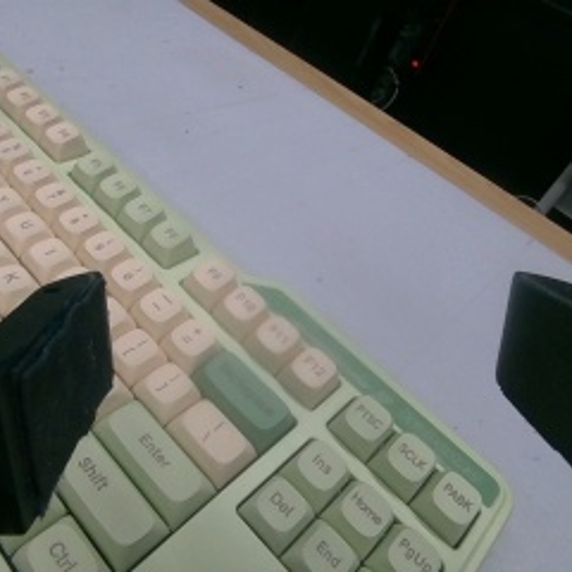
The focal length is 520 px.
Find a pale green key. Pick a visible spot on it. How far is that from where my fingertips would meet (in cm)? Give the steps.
Where the fingertips would meet: pixel (304, 316), depth: about 11.2 cm
Pale green key: pixel (146, 451), depth: about 16.1 cm
Forward = object depth - fingertip depth = 16.1 - 11.2 = 4.9 cm
Right of the fingertips: about -4.5 cm
Down from the fingertips: about 4.5 cm
Total distance = sqrt(forward^2 + right^2 + down^2) = sqrt(4.9^2 + (-4.5)^2 + 4.5^2) = 8.0 cm
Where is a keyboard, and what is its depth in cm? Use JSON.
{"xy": [263, 461], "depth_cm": 17.4}
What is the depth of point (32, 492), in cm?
6.8
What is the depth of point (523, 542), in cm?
21.1
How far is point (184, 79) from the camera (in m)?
0.425
